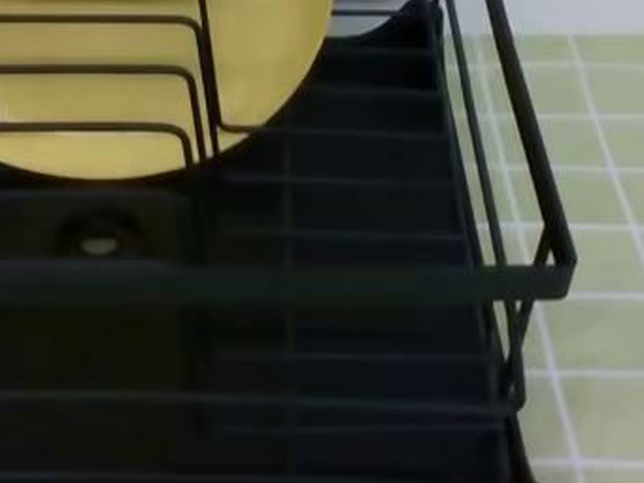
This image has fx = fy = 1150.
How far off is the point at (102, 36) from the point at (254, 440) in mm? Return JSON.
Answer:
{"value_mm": 170}
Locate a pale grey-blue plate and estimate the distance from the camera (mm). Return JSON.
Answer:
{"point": null, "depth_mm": null}
